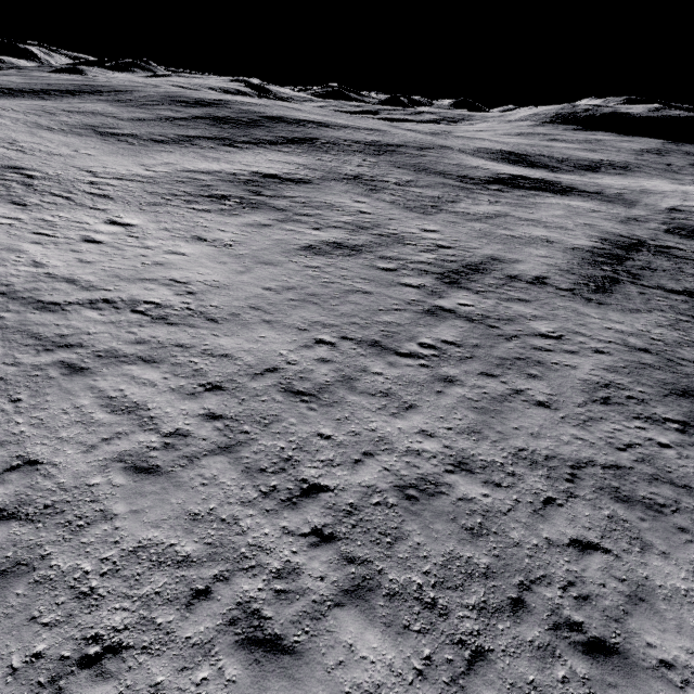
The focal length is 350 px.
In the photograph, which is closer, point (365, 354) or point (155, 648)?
point (155, 648)

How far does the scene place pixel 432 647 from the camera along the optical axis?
5898 mm

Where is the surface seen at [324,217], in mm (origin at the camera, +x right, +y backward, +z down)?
(-1637, -25547, -9540)

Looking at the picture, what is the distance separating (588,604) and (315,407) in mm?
7272

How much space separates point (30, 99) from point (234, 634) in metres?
102

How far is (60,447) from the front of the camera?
7.49 m

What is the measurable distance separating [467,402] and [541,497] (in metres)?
3.30

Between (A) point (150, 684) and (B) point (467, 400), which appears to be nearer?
(A) point (150, 684)

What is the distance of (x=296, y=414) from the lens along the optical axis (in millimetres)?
9570

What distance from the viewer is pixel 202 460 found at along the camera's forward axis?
26.0ft

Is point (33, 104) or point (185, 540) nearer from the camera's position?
point (185, 540)

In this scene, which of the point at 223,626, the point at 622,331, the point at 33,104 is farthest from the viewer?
the point at 33,104

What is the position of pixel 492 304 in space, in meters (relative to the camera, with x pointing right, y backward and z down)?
(7.17, -17.06, -2.11)

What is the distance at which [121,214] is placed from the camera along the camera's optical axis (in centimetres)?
2048

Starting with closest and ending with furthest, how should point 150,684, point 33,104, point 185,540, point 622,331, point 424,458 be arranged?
point 150,684 < point 185,540 < point 424,458 < point 622,331 < point 33,104

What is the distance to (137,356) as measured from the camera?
34.1ft

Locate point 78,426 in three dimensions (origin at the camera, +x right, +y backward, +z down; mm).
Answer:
(-6184, -7996, 1837)

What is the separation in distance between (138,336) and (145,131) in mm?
47881

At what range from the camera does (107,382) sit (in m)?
9.29

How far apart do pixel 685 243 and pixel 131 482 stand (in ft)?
139

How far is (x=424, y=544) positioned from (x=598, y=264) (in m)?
23.8

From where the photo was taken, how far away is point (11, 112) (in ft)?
138

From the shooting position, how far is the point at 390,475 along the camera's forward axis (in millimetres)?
8469
